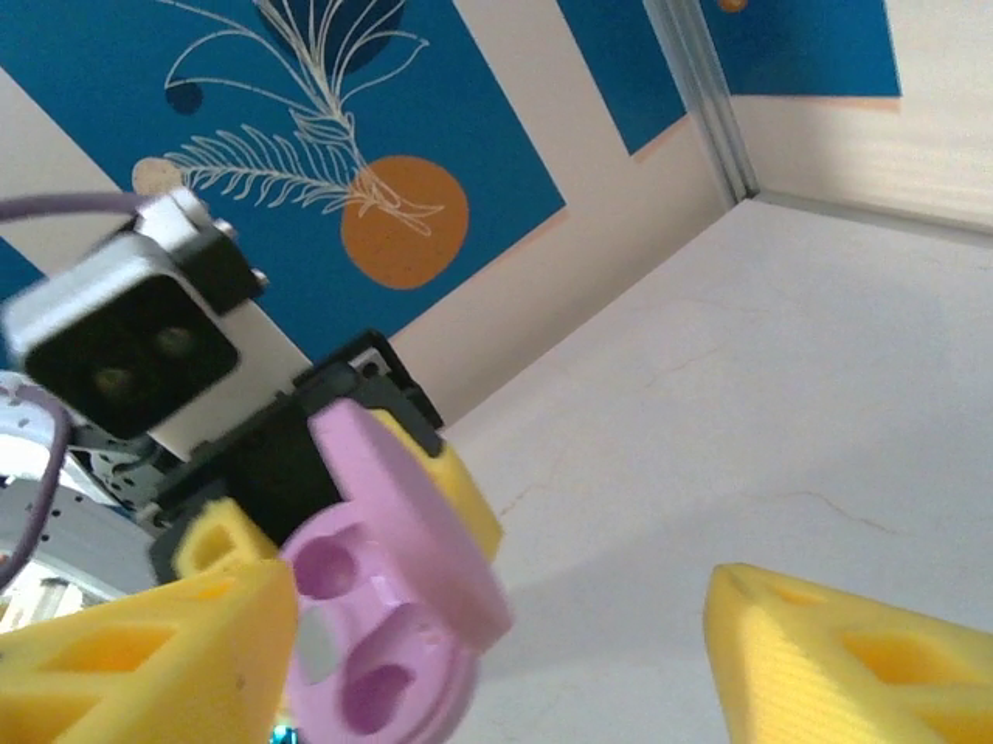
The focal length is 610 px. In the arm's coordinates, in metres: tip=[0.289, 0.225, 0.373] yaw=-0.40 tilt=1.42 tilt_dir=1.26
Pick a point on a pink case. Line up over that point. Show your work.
Pink case: pixel (397, 678)
Going straight down, the gripper lands: below the picture
Error right in the picture ≈ -0.034 m
Error up in the picture ≈ 0.004 m
Picture right, in the arm's axes = (cos(yaw), sin(yaw)) = (cos(-0.40), sin(-0.40)) = (0.921, -0.389)
Picture up, in the arm's axes = (-sin(yaw), cos(yaw)) = (0.389, 0.921)
Move = error right * picture right + error up * picture up = -0.034 * (0.921, -0.389) + 0.004 * (0.389, 0.921) = (-0.030, 0.017) m
Goal = tip + move = (0.289, 0.225) + (-0.030, 0.017) = (0.259, 0.242) m
Length of the move = sqrt((-0.030)^2 + 0.017^2) = 0.034 m
Lined up before the move (within 0.02 m)? 0.034 >= 0.02, so no
